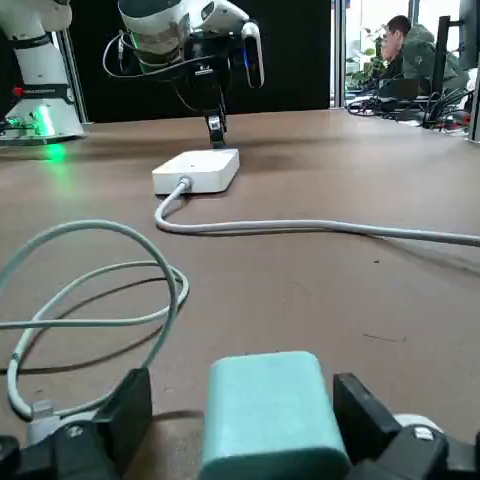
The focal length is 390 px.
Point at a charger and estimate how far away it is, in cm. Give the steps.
Location: (267, 431)
Edges: (204, 416), (335, 416)
Apparent size = 335 - 204 = 131 px
Physical size ≈ 4.0 cm
Distance from the camera = focal length × physical size / apparent size = 390 × 4.0 / 131 = 11.9 cm
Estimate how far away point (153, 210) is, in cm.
40.9
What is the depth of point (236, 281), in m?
0.250
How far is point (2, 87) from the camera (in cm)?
106.4
